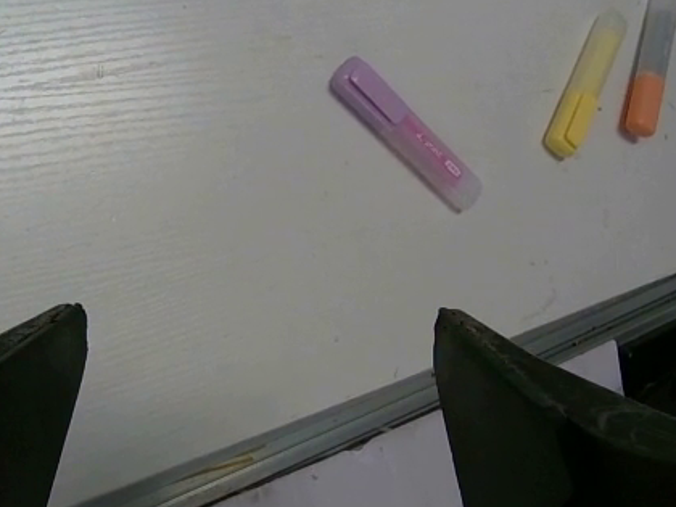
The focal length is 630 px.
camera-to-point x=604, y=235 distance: 474 millimetres
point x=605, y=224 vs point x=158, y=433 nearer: point x=158, y=433
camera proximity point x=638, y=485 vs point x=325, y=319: point x=638, y=485
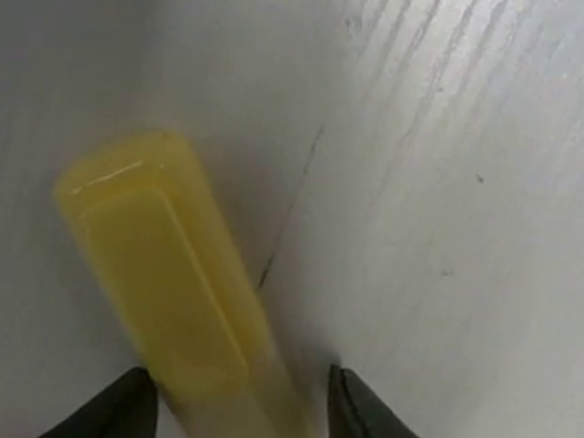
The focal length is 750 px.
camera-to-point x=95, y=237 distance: 117 millimetres
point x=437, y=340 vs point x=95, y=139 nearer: point x=95, y=139
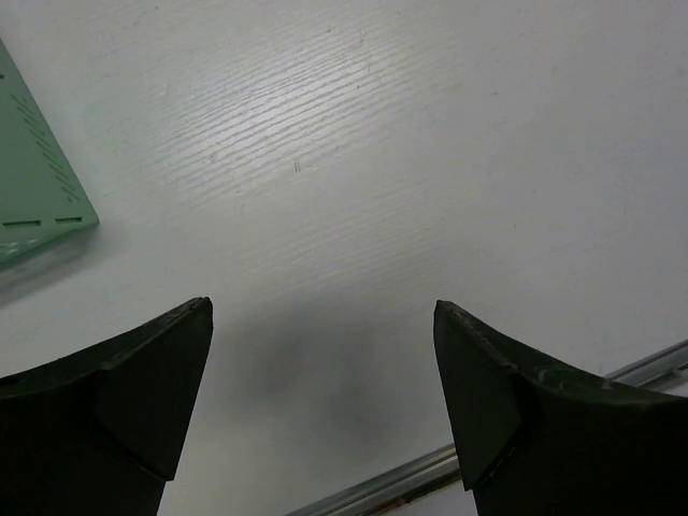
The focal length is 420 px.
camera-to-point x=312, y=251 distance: 253 millimetres
